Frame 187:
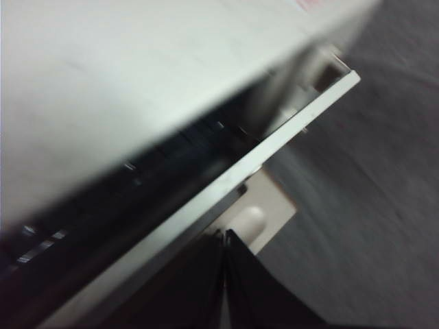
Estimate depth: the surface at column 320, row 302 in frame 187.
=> ~29.8 centimetres.
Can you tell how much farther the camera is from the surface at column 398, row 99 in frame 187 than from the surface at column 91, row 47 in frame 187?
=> ~30.7 centimetres.
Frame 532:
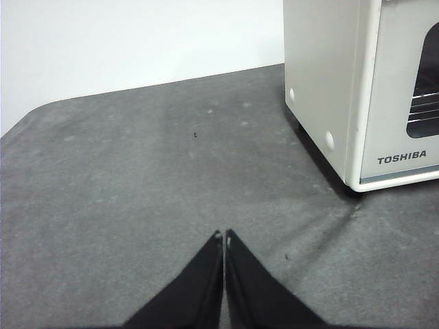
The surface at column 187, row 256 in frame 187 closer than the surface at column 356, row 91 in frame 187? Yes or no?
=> Yes.
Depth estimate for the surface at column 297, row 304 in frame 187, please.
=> ~8.0 centimetres.
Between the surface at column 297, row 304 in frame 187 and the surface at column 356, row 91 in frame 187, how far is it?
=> ~41.8 centimetres.
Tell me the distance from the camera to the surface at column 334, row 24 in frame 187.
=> ~18.2 centimetres.
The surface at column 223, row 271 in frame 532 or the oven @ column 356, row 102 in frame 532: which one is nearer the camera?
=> The surface at column 223, row 271 in frame 532.
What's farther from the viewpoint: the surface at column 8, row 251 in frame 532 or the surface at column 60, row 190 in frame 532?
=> The surface at column 60, row 190 in frame 532.
